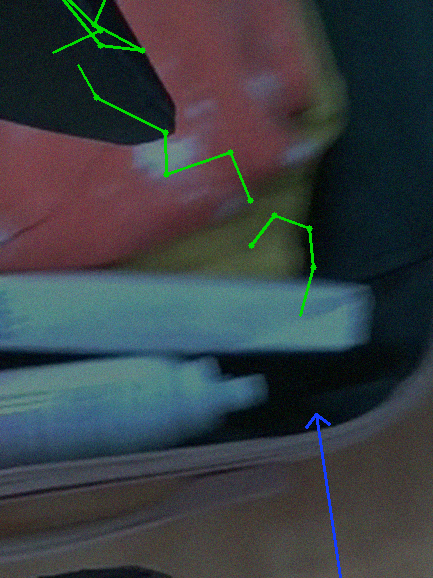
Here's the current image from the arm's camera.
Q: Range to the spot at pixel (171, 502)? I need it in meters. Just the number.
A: 0.358
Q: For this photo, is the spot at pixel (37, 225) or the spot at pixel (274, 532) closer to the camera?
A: spot at pixel (37, 225)
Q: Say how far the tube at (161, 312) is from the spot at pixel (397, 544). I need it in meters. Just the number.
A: 0.179
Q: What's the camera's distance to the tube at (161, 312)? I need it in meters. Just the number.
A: 0.377
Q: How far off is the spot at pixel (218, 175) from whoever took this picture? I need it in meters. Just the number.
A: 0.380
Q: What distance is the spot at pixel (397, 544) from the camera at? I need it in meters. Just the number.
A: 0.448
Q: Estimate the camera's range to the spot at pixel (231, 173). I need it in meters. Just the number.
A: 0.381
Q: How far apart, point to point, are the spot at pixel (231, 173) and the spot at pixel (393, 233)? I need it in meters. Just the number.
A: 0.076
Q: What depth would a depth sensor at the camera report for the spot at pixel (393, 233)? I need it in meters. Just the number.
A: 0.398
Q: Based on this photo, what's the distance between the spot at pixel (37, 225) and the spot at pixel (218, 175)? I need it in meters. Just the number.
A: 0.075
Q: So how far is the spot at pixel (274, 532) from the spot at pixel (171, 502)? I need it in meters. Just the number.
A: 0.102
